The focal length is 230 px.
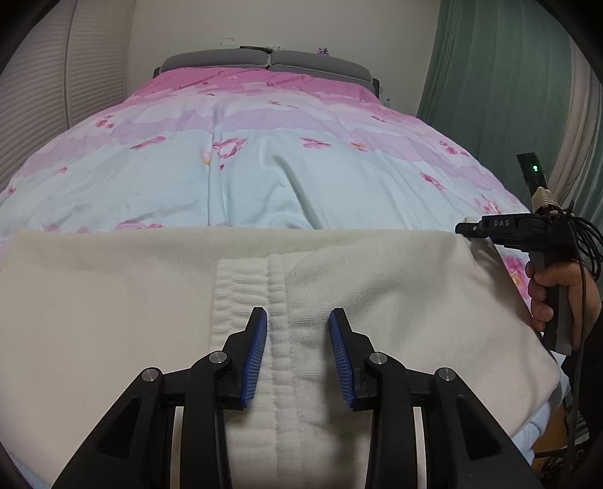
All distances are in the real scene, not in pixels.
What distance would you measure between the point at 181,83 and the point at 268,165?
1.231 meters

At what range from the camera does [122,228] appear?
0.192 meters

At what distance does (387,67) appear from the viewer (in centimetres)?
162.2

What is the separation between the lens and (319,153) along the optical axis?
0.313 metres

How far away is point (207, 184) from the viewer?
25.5 centimetres

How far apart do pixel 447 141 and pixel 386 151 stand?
0.473 metres

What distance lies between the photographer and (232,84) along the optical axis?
0.935 metres

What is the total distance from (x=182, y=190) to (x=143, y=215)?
5.6cm

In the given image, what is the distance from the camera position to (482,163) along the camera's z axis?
1233 mm

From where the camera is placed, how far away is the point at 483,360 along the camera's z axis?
12.1 cm

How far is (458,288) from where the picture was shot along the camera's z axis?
6.57 inches

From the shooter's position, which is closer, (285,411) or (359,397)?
(359,397)

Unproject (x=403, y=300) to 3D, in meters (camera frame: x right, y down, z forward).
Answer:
(0.069, 0.037, 0.144)

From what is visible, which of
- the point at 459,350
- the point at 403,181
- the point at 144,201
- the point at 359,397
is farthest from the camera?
the point at 403,181

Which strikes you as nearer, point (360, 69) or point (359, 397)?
point (359, 397)

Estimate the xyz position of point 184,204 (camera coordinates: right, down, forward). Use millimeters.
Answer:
(-128, -45, 230)

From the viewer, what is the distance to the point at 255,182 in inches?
10.49

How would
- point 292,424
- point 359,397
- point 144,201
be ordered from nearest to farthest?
point 359,397, point 292,424, point 144,201

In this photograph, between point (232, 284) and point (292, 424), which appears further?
point (232, 284)

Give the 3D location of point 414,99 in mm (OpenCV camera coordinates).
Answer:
(1148, -1492, 1835)

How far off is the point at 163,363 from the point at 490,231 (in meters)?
0.317

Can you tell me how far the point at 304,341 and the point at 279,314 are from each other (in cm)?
2.0

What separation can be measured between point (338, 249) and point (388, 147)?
1.299 feet
